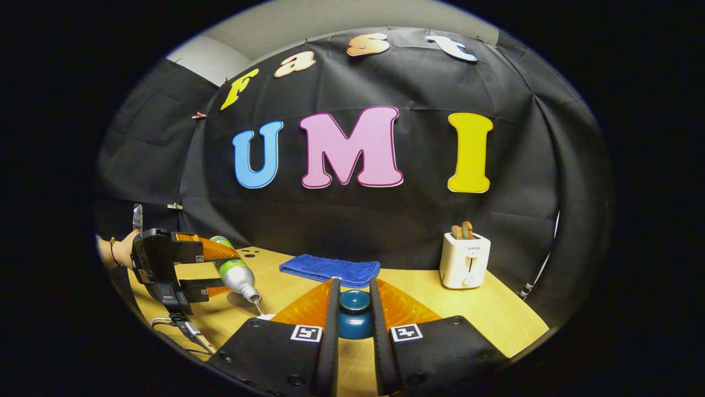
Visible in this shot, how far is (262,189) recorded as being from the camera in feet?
2.472

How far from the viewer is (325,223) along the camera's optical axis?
68.9 centimetres

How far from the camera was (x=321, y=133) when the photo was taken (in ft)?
2.089

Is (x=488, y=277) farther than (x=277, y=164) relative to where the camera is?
No

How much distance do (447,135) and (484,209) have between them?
0.315 m

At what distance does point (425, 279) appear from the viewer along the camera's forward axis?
0.509 metres

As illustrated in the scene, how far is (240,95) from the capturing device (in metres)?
0.777

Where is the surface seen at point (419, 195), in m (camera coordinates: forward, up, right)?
(0.564, 0.030, 0.223)

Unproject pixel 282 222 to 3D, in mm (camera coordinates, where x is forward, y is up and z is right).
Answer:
(748, -98, -318)

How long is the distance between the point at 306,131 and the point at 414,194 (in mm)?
510

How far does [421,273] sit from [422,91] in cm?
76.3

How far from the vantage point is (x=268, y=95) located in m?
0.704

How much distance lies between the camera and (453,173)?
511mm

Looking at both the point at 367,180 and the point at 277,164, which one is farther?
the point at 277,164

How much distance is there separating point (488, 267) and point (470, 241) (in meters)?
0.282

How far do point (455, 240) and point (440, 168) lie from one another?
264 millimetres

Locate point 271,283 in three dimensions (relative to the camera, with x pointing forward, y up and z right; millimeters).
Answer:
(493, -305, -277)

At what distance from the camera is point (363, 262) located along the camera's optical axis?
2.207 ft

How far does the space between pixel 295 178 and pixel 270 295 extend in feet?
1.678

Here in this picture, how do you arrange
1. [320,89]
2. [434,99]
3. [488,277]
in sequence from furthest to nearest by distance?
[320,89], [434,99], [488,277]

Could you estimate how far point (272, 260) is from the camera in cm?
72.1

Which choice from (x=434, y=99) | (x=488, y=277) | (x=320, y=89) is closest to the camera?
(x=488, y=277)
